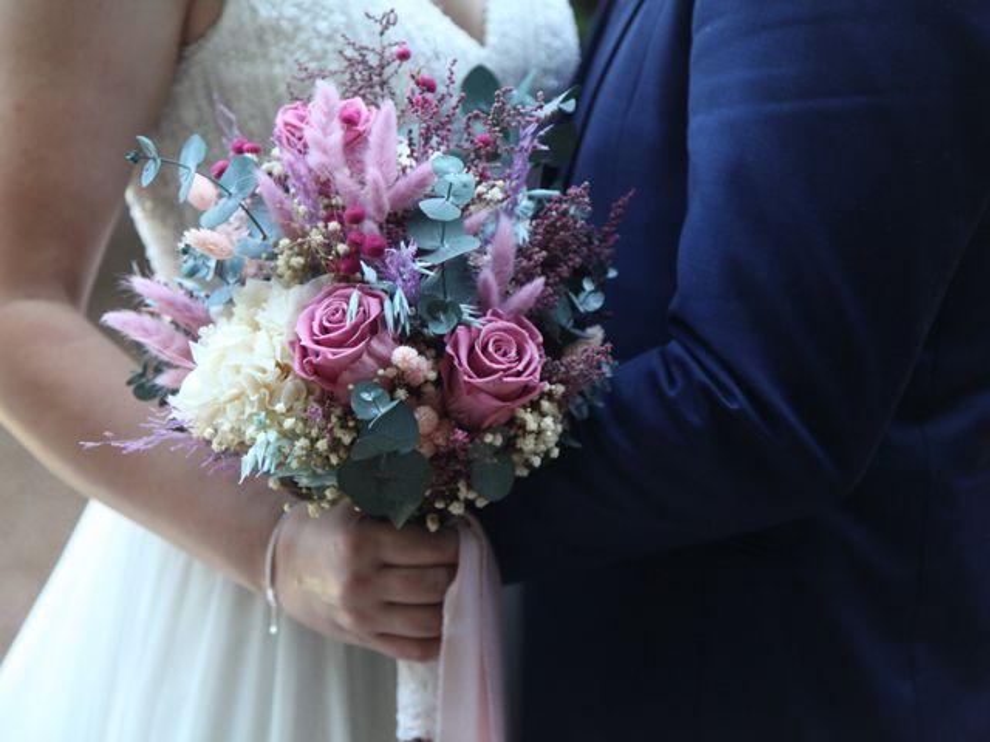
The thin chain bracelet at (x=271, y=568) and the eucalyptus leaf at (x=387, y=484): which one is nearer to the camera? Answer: the eucalyptus leaf
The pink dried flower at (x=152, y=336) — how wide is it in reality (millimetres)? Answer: 17 millimetres
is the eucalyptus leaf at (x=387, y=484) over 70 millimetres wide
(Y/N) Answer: N
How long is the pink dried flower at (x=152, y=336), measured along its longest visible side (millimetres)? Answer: 50 millimetres
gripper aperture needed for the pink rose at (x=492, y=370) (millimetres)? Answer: 56 millimetres
